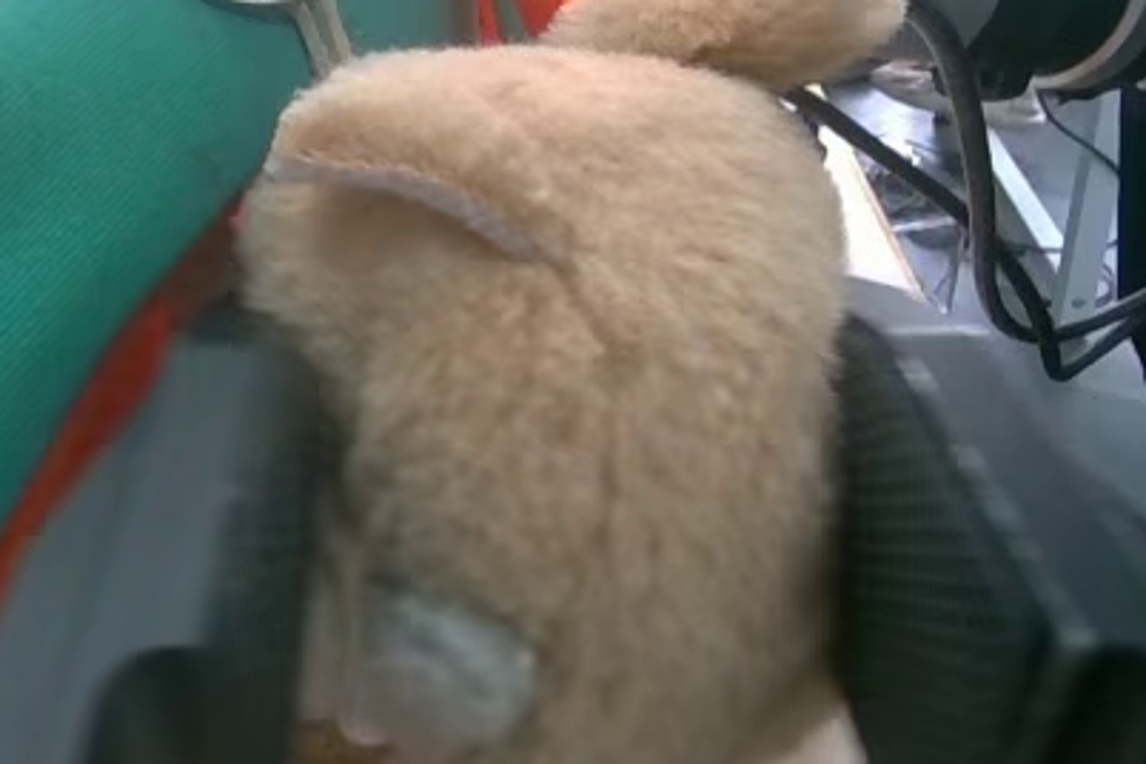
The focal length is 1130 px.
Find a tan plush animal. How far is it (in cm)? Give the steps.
Pixel: (545, 260)
Opposite edges: (320, 371), (830, 423)
Size in the image = √((830 - 320)² + (423 - 371)²) = 513 px
Actual size ≈ 3.5 cm
Distance from the camera = focal length · actual size / size in the image = 1130 · 3.5 / 513 = 7.7 cm
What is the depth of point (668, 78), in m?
0.084
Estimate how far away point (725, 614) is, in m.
0.072
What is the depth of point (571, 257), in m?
0.072
